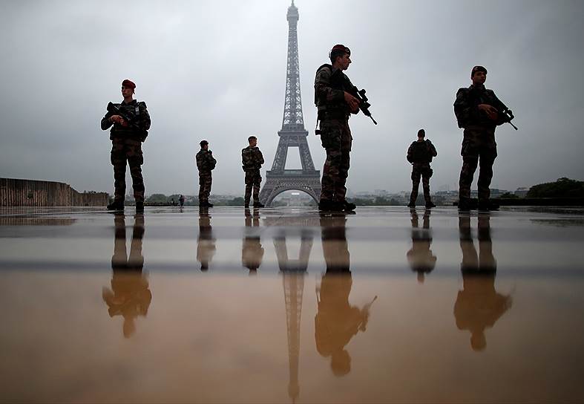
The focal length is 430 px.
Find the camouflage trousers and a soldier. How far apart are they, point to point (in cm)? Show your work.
Camouflage trousers: pixel (335, 158), depth ≈ 449.6 cm
Soldier: pixel (335, 128), depth ≈ 451.9 cm
Gap across the image ≈ 32.4 cm
Depth gap = 451.9 - 449.6 = 2.3 cm
Distance = sqrt(gap across the image^2 + depth gap^2) = sqrt(32.4^2 + 2.3^2) = 32.5 cm
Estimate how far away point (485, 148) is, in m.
4.839
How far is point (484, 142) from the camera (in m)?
4.823
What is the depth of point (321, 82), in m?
4.373
